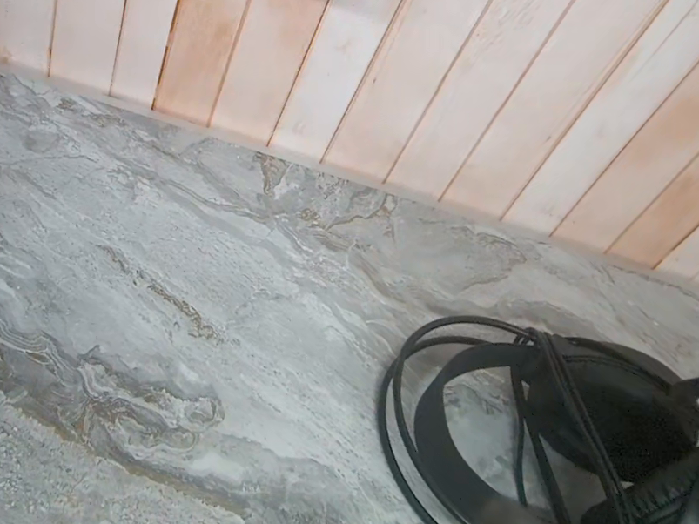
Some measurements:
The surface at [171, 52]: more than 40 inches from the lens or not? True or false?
false
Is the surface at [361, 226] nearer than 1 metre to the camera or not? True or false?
true
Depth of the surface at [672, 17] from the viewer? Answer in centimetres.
61.9 centimetres
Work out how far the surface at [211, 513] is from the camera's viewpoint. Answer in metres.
0.368 metres
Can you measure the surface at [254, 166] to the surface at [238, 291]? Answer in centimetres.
15.8 centimetres
